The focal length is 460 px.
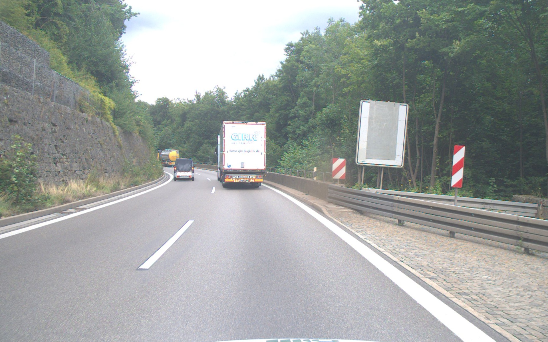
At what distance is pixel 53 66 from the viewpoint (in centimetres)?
2353

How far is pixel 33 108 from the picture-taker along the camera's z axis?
55.3 ft

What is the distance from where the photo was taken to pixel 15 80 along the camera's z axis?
17.3 metres

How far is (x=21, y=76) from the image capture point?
18.5 meters

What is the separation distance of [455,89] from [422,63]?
6.84 ft

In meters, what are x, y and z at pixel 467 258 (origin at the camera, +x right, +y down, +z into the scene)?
(3.53, 1.60, 8.60)

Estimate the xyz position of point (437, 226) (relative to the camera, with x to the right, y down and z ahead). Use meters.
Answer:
(4.05, 1.41, 11.78)

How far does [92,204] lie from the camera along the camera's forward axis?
698 inches

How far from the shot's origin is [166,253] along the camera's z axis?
8174 millimetres

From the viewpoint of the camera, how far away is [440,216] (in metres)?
11.7

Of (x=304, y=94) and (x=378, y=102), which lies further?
(x=304, y=94)

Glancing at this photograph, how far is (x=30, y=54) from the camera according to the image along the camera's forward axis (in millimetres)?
20477

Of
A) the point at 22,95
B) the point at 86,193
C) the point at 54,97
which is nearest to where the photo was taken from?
the point at 22,95

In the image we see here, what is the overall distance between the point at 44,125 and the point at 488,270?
16214 mm

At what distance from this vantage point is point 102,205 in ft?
56.7

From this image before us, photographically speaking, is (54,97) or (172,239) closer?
(172,239)

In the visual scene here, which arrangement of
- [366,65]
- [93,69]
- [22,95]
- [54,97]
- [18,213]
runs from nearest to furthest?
[18,213] < [22,95] < [54,97] < [366,65] < [93,69]

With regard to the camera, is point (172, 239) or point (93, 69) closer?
point (172, 239)

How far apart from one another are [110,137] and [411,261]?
2377 centimetres

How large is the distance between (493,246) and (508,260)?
186 cm

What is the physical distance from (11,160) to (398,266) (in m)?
12.5

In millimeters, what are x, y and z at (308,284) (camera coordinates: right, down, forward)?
(392, 1471, 6110)

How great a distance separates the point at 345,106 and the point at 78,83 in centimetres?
2162
